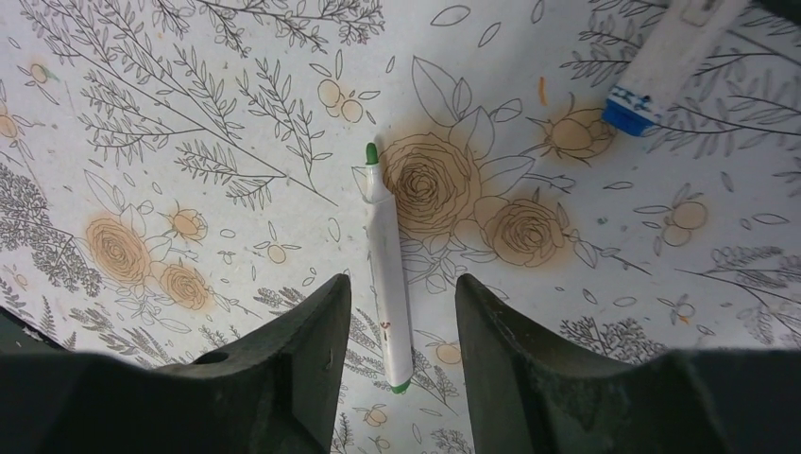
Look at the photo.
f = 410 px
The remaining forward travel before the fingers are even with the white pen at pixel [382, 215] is 20 millimeters.
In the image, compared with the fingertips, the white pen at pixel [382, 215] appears higher.
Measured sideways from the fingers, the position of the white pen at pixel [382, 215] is 7 millimeters to the left.
